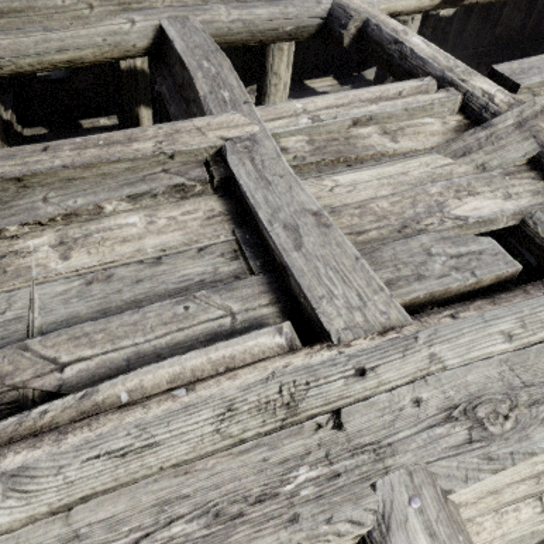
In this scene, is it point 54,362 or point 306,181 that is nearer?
point 54,362

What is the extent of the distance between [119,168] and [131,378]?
1625mm

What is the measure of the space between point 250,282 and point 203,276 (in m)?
0.28

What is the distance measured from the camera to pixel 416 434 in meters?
1.77

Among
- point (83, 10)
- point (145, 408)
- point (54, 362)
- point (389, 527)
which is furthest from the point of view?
point (83, 10)

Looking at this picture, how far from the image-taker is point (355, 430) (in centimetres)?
177

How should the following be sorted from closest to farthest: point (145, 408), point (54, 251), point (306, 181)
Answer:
point (145, 408)
point (54, 251)
point (306, 181)

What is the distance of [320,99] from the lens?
3.55m

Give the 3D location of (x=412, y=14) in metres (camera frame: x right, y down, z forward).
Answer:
(2.37, -4.37, 7.37)

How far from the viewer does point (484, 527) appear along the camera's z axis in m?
1.96

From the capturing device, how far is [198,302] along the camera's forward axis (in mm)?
2333

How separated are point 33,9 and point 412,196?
529 cm

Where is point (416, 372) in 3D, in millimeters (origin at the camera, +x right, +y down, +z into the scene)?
(593, 407, 1922)

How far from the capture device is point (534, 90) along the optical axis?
3.75 metres

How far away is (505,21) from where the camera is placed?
11096 millimetres

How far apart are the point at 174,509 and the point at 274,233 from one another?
141cm

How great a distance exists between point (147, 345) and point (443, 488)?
53.4 inches

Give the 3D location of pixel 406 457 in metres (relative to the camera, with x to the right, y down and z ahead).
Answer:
(0.48, 0.66, 1.72)

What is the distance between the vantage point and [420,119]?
356 centimetres

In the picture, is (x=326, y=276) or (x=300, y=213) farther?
(x=300, y=213)

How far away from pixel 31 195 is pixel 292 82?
28.2ft

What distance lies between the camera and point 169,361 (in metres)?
2.00

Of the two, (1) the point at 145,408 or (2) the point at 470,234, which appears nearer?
(1) the point at 145,408
